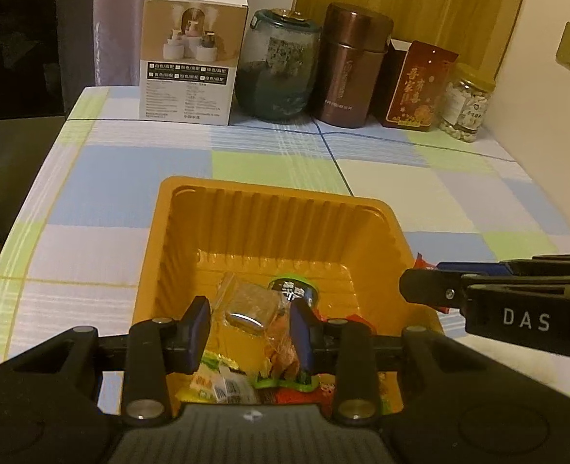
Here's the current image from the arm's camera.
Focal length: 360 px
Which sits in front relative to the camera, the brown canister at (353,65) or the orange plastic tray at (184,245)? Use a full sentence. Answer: Depth-wise, of the brown canister at (353,65) and the orange plastic tray at (184,245), the nearer is the orange plastic tray.
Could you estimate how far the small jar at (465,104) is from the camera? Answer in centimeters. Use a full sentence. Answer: Along the camera's viewing axis, the small jar at (465,104) is 60.8 cm out.
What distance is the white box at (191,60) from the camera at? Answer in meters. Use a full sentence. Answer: The camera is separated from the white box at (191,60) by 0.423 m.
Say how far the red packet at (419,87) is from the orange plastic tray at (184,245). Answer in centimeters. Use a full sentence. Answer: The segment joining the red packet at (419,87) and the orange plastic tray at (184,245) has a length of 49.0 cm.
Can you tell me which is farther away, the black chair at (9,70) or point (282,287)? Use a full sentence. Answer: Between the black chair at (9,70) and point (282,287), the object deeper in the scene is the black chair at (9,70).
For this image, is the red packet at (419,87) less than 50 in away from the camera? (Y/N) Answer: Y
